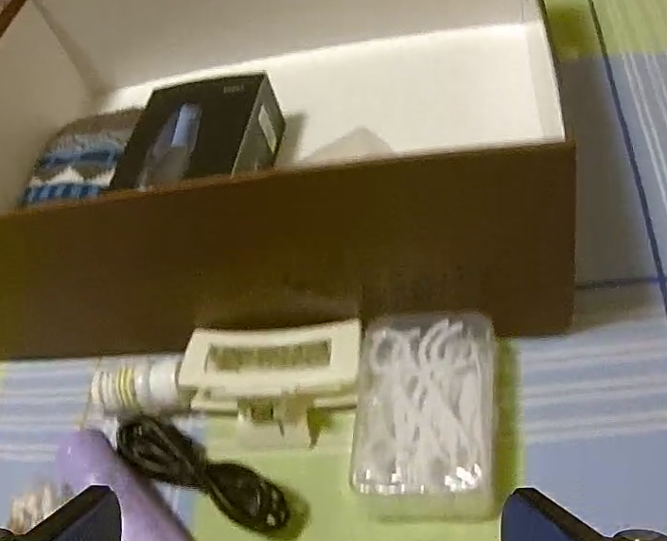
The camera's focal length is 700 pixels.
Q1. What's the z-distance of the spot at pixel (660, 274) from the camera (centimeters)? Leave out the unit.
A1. 32.0

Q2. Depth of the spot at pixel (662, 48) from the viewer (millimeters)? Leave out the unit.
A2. 413

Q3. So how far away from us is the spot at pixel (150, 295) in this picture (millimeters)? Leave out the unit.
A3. 320

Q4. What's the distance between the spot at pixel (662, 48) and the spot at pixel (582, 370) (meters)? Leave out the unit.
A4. 0.244

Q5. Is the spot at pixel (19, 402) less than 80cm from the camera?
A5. yes

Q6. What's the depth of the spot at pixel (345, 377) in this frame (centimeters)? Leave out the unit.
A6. 30.3

